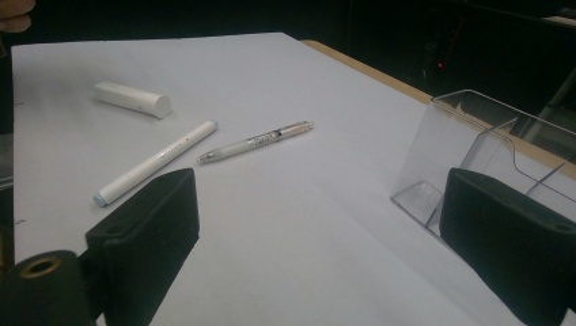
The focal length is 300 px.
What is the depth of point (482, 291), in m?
0.21
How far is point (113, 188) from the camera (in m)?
0.23
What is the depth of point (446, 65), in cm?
194.7
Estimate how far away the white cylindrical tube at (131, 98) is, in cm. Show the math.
Actual span: about 8.9 cm
Edge pixels: (97, 90), (170, 108)
Span in pixels = sqrt((170 - 97)^2 + (108 - 90)^2) = 75 px
Distance = focal length * actual span / span in pixels = 300 * 8.9 / 75 = 35.6 cm
